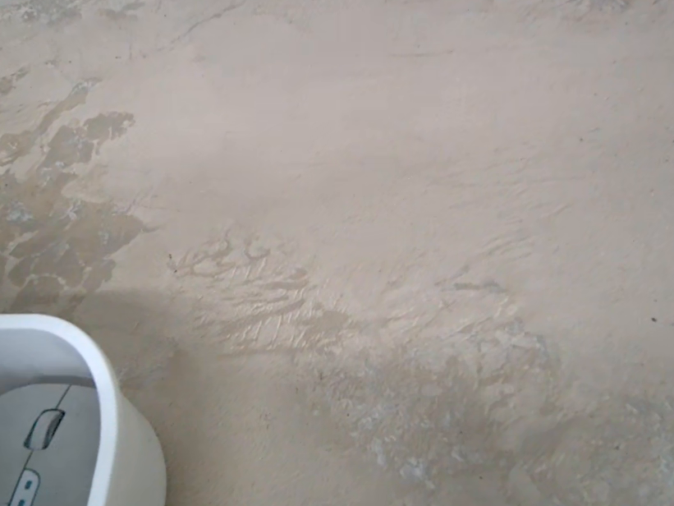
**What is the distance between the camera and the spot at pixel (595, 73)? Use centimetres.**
29.3

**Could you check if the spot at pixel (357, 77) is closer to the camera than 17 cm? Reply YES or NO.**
NO

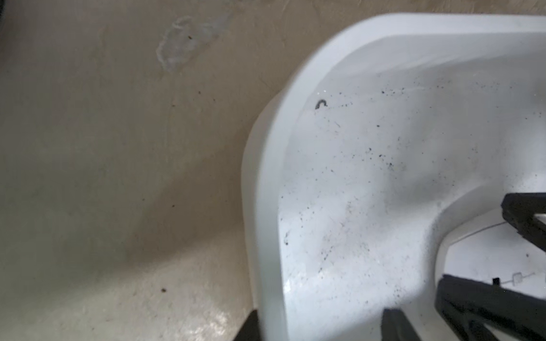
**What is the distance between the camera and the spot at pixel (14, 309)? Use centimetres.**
12.4

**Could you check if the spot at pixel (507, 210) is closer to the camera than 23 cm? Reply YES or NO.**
YES

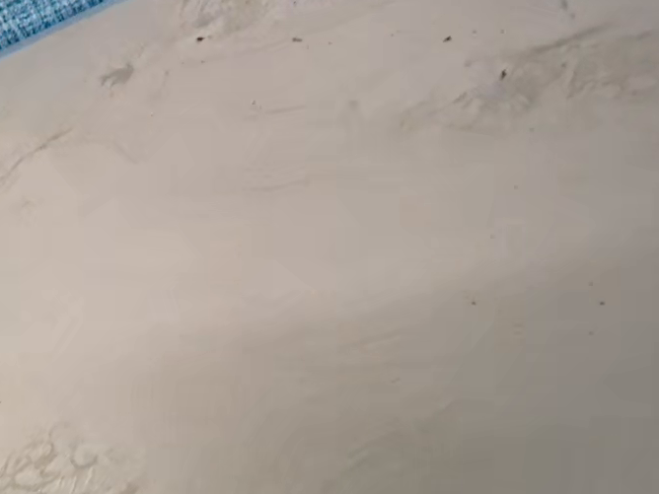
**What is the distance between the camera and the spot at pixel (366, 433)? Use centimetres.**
25.0

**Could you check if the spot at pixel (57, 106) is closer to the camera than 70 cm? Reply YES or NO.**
YES

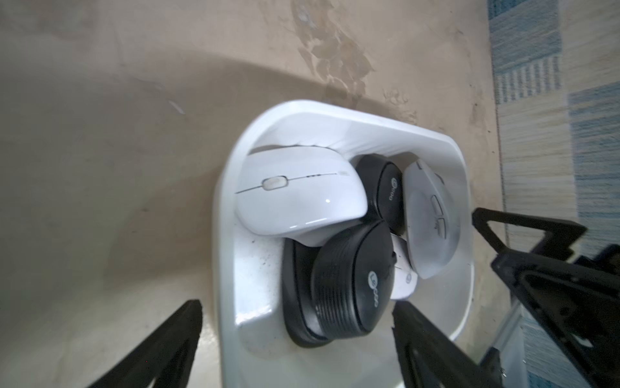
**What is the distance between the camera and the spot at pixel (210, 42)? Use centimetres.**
14.3

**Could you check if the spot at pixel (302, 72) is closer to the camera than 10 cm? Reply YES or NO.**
NO

